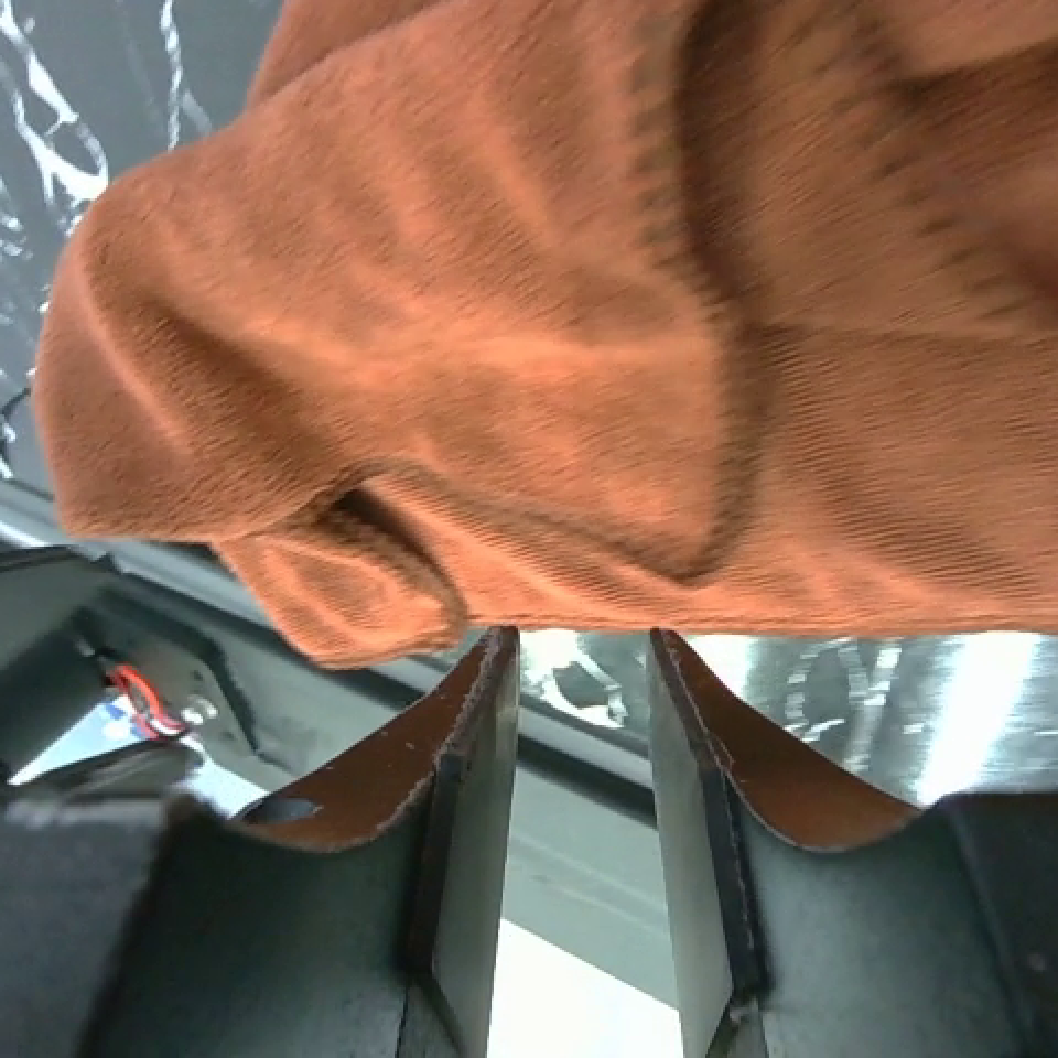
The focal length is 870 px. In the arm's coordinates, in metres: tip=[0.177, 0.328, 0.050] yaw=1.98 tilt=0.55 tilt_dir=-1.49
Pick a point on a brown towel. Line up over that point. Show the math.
Brown towel: pixel (794, 318)
Spot straight below the gripper: (667, 540)
Gap right in the picture ≈ 0.021 m
Gap up in the picture ≈ 0.056 m
Picture right, in the arm's axes = (cos(yaw), sin(yaw)) = (cos(1.98), sin(1.98)) = (-0.398, 0.917)
Picture up, in the arm's axes = (-sin(yaw), cos(yaw)) = (-0.917, -0.398)
Move = gap right * picture right + gap up * picture up = 0.021 * (-0.398, 0.917) + 0.056 * (-0.917, -0.398) = (-0.060, -0.003) m
Target = tip + move = (0.177, 0.328) + (-0.060, -0.003) = (0.117, 0.325) m
Length of the move = sqrt((-0.060)^2 + (-0.003)^2) = 0.060 m
Lined up already (within 0.02 m)? 0.060 >= 0.02, so no
